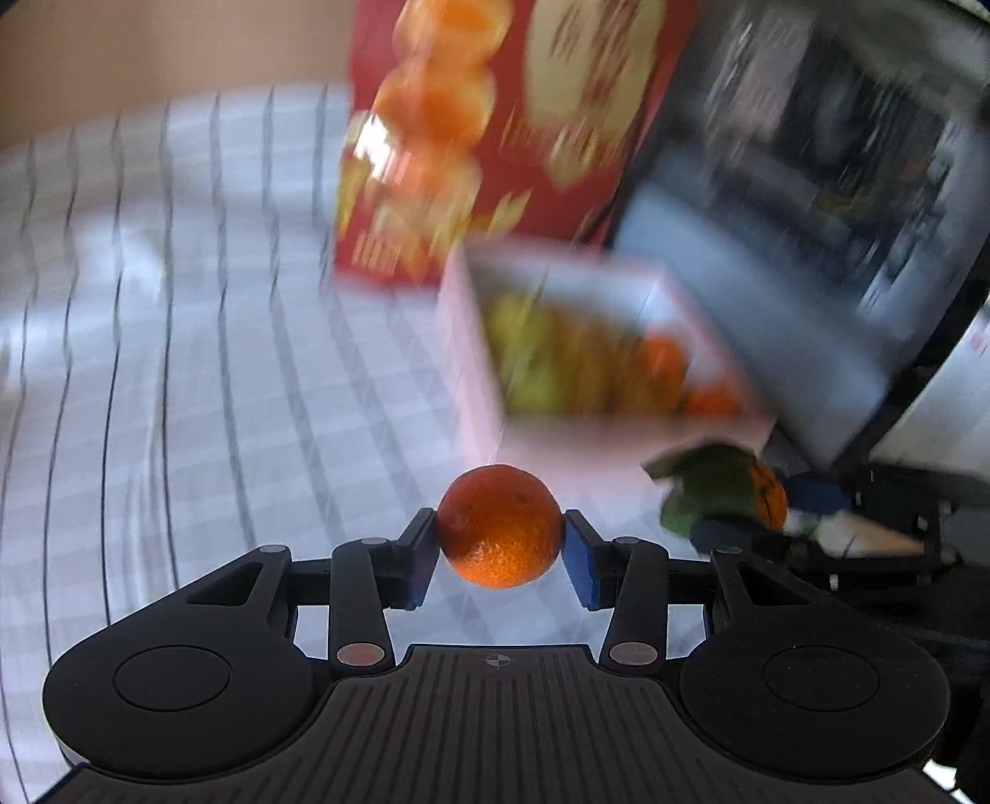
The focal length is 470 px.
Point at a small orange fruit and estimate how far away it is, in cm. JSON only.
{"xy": [500, 523], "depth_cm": 13.1}
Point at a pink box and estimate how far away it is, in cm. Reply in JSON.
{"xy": [565, 450], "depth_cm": 23.6}
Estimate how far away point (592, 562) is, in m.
0.105
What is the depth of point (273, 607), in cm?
7.1
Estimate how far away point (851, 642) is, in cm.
4.8
